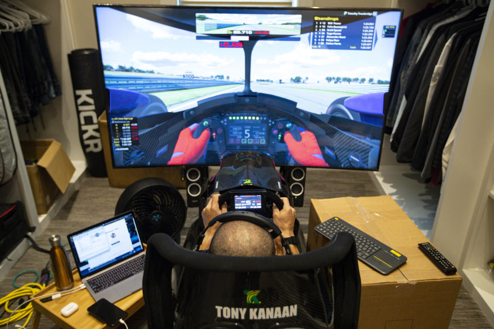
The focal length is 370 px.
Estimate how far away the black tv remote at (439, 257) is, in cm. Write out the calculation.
Edge pixels: (420, 243), (454, 274)
Real size across the view ≈ 20.5 cm
Size in pixels = √((454 - 420)² + (274 - 243)²) = 46 px
Depth = focal length · real size / size in pixels = 370 · 20.5 / 46 = 164.9 cm
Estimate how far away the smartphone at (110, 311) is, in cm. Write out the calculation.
Edge pixels: (89, 306), (128, 328)
Real size across the view ≈ 21.0 cm
Size in pixels = √((128 - 89)² + (328 - 306)²) = 45 px
Depth = focal length · real size / size in pixels = 370 · 21.0 / 45 = 172.7 cm
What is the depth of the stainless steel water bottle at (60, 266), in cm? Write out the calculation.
Edge pixels: (54, 234), (65, 290)
Real size across the view ≈ 28.2 cm
Size in pixels = √((65 - 54)² + (290 - 234)²) = 57 px
Depth = focal length · real size / size in pixels = 370 · 28.2 / 57 = 183.1 cm
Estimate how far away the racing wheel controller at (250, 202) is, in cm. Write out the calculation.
Edge pixels: (219, 196), (283, 206)
Real size across the view ≈ 32.7 cm
Size in pixels = √((283 - 219)² + (206 - 196)²) = 65 px
Depth = focal length · real size / size in pixels = 370 · 32.7 / 65 = 186.1 cm
